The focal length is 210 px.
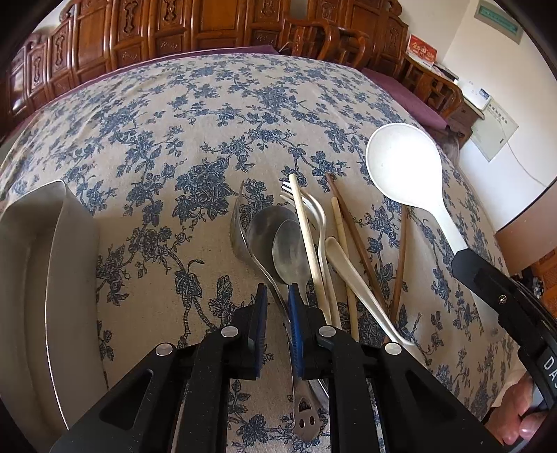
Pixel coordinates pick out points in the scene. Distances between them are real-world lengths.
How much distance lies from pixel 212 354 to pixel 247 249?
0.280 feet

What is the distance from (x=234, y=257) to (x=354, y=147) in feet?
0.631

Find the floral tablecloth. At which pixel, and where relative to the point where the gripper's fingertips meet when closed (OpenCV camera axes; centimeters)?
(174, 139), offset (-10.9, -13.7, 6.0)

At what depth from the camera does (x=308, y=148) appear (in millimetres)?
212

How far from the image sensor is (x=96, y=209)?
14.0 cm

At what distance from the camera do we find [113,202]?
0.146 m

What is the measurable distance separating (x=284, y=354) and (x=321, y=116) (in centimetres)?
27.6

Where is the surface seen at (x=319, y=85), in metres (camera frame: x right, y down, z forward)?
(0.076, -0.280, 0.319)

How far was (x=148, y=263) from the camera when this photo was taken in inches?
5.12

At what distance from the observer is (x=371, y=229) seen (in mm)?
176

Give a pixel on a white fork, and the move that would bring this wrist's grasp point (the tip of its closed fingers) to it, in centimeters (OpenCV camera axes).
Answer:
(313, 206), offset (2.5, -5.7, 1.8)

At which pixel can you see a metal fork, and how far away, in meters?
(240, 230), 0.148 meters

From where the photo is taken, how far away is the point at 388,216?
0.614ft

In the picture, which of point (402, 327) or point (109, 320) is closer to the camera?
point (109, 320)

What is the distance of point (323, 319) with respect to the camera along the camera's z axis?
8.9 centimetres

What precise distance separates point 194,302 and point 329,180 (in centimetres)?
15.2

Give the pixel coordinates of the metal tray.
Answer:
(52,279)

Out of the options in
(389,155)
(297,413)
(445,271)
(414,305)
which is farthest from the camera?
(445,271)

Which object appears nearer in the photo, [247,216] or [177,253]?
[177,253]

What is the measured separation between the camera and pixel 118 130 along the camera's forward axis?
190 millimetres

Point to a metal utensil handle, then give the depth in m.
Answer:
(302, 397), 0.106 m

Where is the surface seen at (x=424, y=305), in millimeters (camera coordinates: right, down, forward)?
(129, 60, 149)
